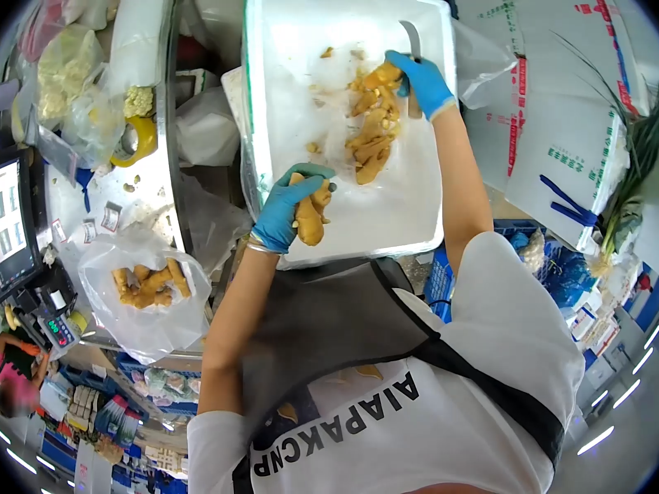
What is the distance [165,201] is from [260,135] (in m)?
0.283

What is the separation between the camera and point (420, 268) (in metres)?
1.757

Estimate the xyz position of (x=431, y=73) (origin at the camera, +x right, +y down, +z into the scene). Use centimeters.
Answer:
(15.7, -27.0, 30.2)

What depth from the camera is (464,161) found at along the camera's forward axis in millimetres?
324

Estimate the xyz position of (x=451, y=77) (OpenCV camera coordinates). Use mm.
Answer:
(217, -303, 340)

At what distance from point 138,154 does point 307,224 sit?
0.370m

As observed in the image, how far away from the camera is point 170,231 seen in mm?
489

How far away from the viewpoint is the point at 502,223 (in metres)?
1.575

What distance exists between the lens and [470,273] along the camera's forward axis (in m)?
0.253

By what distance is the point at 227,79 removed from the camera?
46.9 centimetres

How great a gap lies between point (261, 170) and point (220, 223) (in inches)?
20.41

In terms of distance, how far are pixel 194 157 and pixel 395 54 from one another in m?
0.525

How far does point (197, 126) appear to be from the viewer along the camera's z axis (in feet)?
1.600

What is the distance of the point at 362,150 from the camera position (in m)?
0.549

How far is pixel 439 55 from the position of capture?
32.8cm

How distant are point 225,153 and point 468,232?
0.661 m

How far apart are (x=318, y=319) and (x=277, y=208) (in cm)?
16.1

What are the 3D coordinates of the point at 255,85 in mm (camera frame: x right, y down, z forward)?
(-112, -242, 314)
